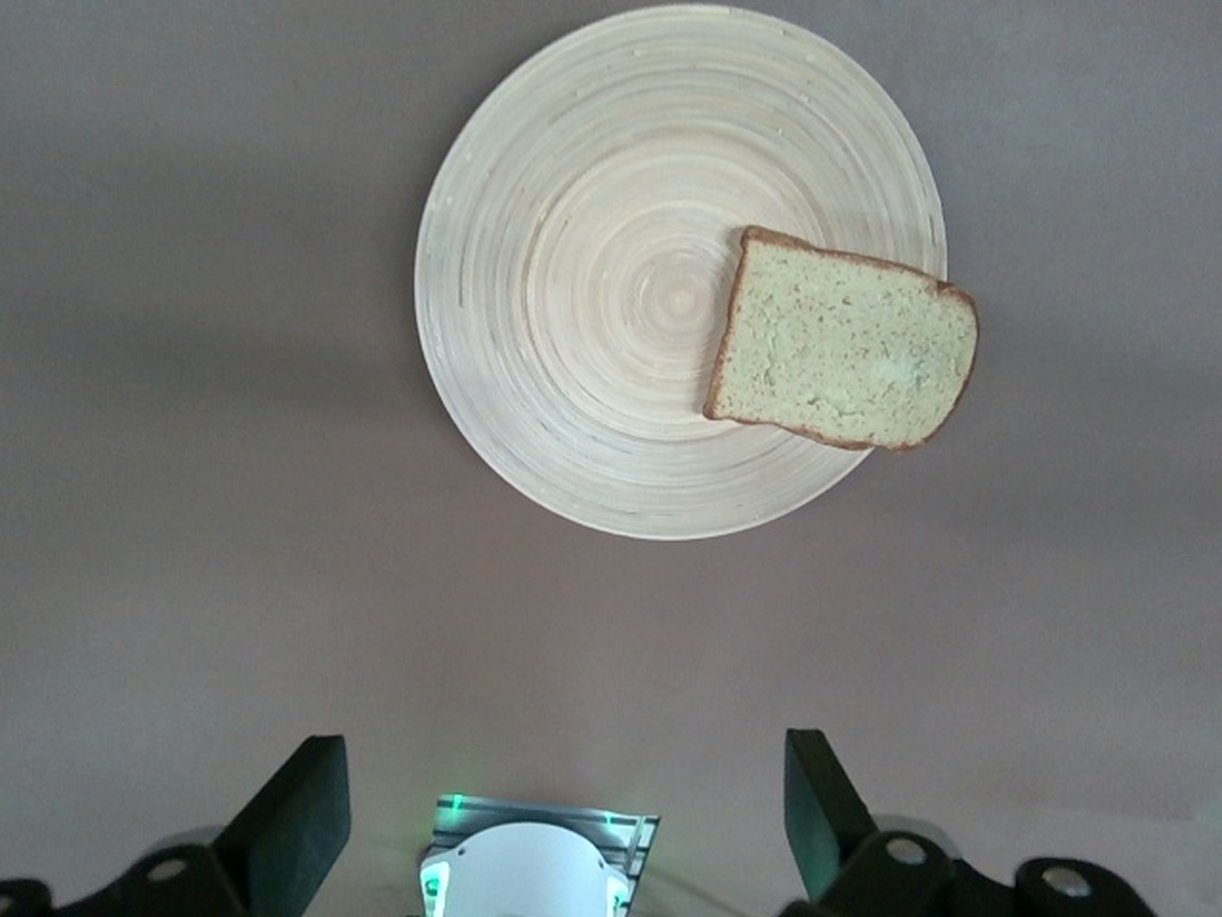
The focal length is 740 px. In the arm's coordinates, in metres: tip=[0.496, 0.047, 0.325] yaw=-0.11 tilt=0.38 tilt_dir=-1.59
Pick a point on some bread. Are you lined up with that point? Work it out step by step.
Bread: at (846, 352)
Spot straight below the gripper: (576, 332)
Error right in the image ≈ 0.158 m
Error up in the image ≈ -0.008 m
Image right, in the arm's axes = (cos(yaw), sin(yaw)) = (cos(-0.11), sin(-0.11)) = (0.994, -0.110)
Image up, in the arm's axes = (-sin(yaw), cos(yaw)) = (0.110, 0.994)
Move = error right · image right + error up · image up = 0.158 · (0.994, -0.110) + (-0.008) · (0.110, 0.994) = (0.156, -0.025) m
New position = tip + move = (0.496, 0.047) + (0.156, -0.025) = (0.652, 0.022) m
Length of the move = √(0.156² + (-0.025)²) = 0.158 m
Lined up (within 0.02 m)? 0.158 ≥ 0.02, so no
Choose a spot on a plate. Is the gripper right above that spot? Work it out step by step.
Plate: at (600, 186)
Spot straight below the gripper: (576, 332)
Error right in the image ≈ 0.018 m
Error up in the image ≈ 0.084 m
Image right, in the arm's axes = (cos(yaw), sin(yaw)) = (cos(-0.11), sin(-0.11)) = (0.994, -0.110)
Image up, in the arm's axes = (-sin(yaw), cos(yaw)) = (0.110, 0.994)
Move = error right · image right + error up · image up = 0.018 · (0.994, -0.110) + 0.084 · (0.110, 0.994) = (0.027, 0.082) m
New position = tip + move = (0.496, 0.047) + (0.027, 0.082) = (0.523, 0.129) m
Length of the move = √(0.027² + 0.082²) = 0.086 m
Lined up (within 0.02 m)? 0.086 ≥ 0.02, so no
